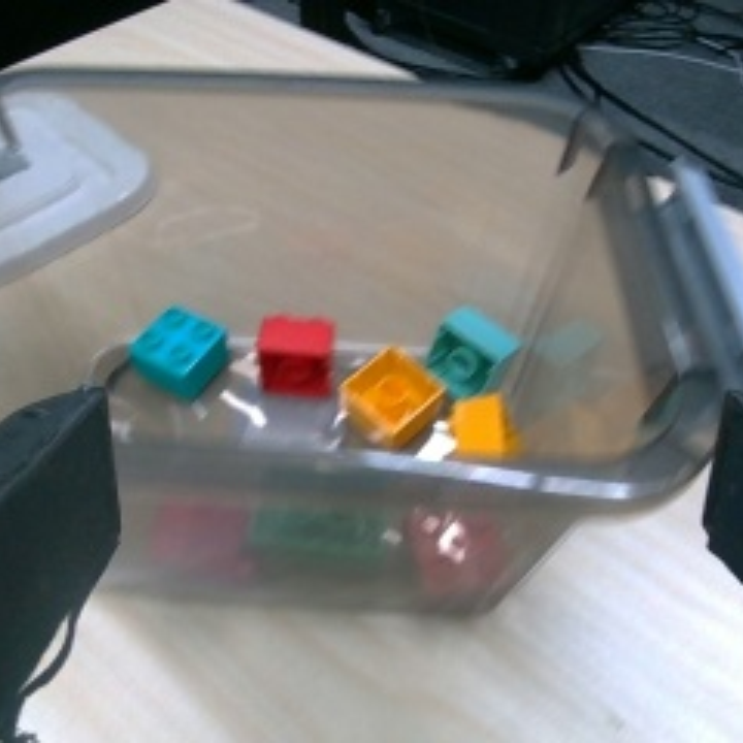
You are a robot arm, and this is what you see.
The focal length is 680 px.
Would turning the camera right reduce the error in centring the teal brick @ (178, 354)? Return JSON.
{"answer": "no"}
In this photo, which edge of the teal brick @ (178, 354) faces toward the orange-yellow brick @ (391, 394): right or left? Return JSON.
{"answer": "right"}
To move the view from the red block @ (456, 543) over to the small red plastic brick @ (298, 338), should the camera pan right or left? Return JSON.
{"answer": "left"}
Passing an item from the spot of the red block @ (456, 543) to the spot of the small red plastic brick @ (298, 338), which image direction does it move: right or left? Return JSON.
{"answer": "left"}
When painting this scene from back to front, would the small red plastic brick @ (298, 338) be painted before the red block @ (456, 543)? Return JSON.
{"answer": "yes"}
